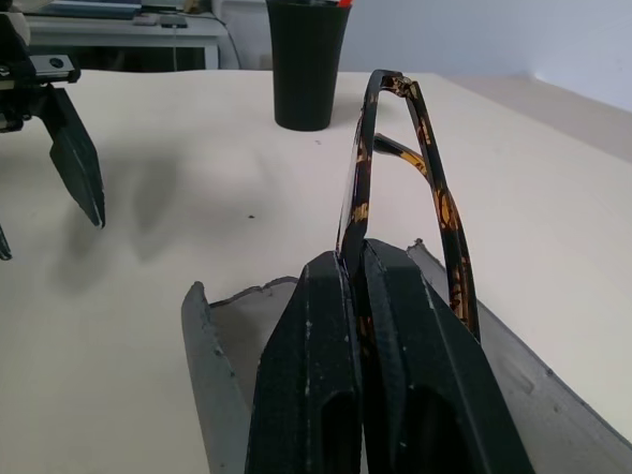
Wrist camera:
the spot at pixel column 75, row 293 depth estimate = 20.1 centimetres
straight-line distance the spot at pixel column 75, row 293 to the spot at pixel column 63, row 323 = 2.1 centimetres
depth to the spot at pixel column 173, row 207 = 27.5 centimetres
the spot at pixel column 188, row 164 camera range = 33.1 centimetres
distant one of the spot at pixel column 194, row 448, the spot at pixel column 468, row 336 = the spot at pixel column 194, row 448
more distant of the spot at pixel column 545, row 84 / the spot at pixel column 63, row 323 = the spot at pixel column 545, row 84
